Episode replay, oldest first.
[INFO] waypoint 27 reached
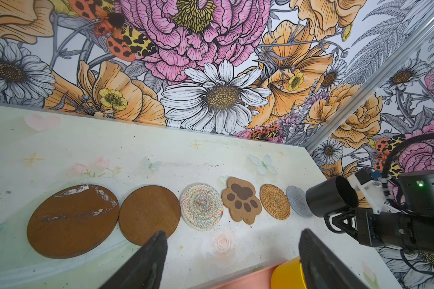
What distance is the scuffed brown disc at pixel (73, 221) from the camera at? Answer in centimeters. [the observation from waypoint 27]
26.6
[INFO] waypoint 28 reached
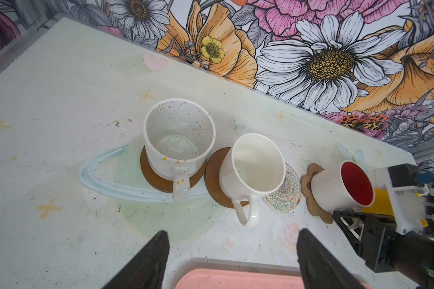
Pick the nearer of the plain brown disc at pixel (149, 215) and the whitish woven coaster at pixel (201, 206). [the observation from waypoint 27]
plain brown disc
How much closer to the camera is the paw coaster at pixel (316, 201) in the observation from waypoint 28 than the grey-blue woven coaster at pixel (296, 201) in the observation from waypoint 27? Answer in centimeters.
18.2
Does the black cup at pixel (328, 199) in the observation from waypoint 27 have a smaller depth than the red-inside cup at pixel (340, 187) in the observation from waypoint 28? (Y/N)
N
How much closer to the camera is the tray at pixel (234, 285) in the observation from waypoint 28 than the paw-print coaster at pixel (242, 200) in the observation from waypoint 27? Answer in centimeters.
20.0
